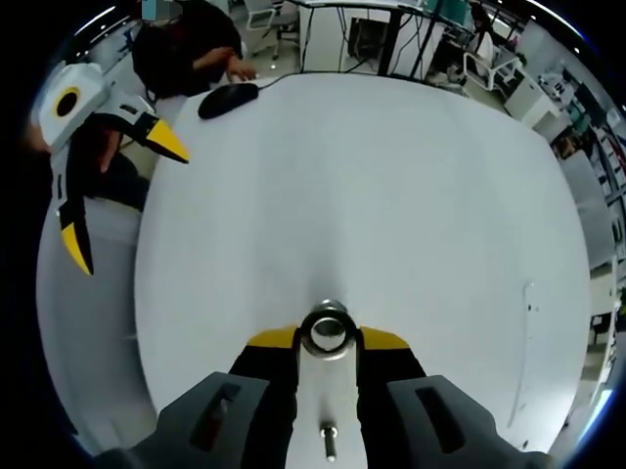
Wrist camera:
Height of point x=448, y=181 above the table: 0.000 metres.
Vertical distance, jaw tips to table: 0.069 metres.
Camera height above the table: 0.207 metres.
